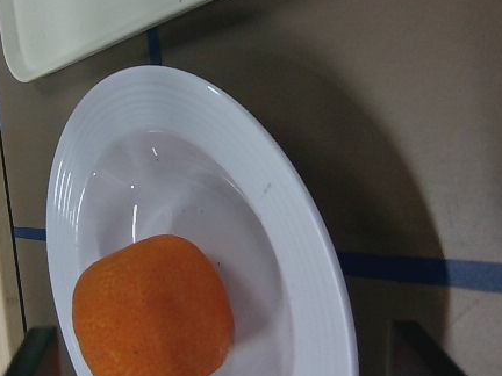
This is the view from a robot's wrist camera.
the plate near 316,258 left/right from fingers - right by 3.5 cm
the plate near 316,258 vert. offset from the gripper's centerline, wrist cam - up by 1.5 cm
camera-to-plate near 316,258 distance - 18.5 cm
